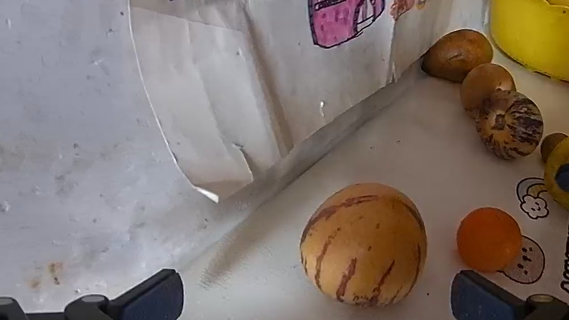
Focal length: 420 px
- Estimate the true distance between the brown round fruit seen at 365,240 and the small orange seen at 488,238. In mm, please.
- 72 mm
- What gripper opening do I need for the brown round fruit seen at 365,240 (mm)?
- 50 mm
